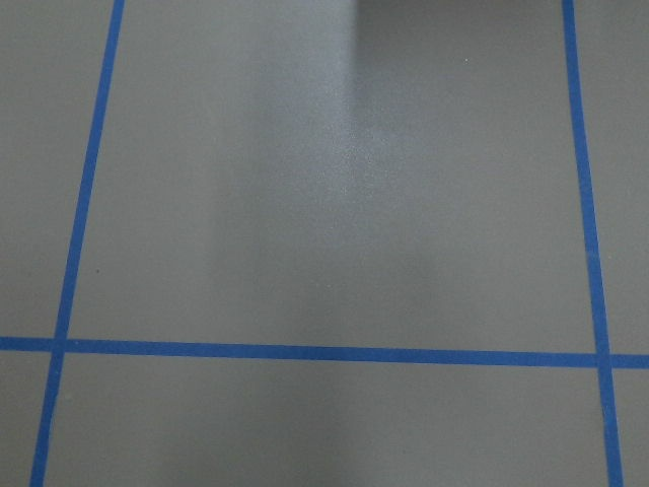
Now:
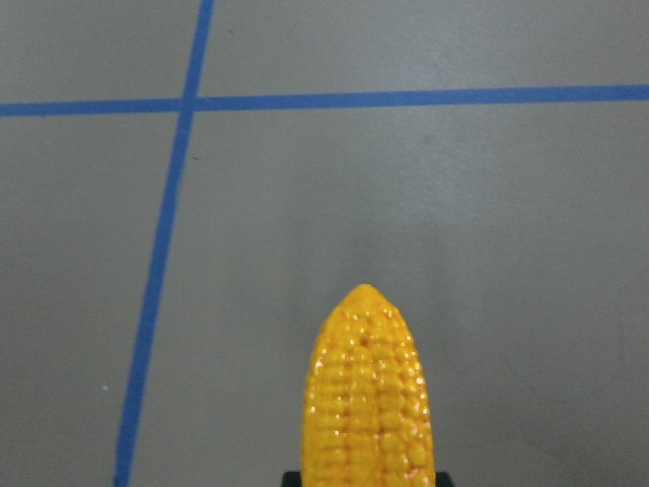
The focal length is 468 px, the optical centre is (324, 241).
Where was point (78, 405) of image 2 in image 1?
out of view
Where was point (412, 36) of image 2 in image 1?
[249, 289]
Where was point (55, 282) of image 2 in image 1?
out of view
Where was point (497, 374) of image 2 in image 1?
out of view
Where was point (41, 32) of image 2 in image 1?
out of view
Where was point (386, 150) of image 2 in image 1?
[222, 400]
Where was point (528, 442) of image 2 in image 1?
out of view
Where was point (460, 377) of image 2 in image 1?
out of view
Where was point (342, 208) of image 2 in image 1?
[185, 452]
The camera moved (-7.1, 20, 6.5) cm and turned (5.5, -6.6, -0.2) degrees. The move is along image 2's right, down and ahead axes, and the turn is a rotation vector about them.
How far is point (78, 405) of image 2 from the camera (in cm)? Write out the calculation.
In image 1: out of view, so can't triangulate
Depth by eye: about 24.6 cm
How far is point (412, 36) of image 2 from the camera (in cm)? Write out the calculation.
In image 1: (249, 289)
Lens distortion: small
Without the rotation = (249, 289) rotated by (-5.5, 6.6, 0.2) degrees = (303, 334)
Disparity in y = 334 - 36 = 298 px
Pixels from centre = 334 - 241 = 93 px
Depth = (focal length * move down - pixels from centre * move ahead) / disparity = (468 * 20 - 93 * 6.5) / 298 = (9360 - 604.5) / 298 = 8755.5 / 298 = 29.4 cm
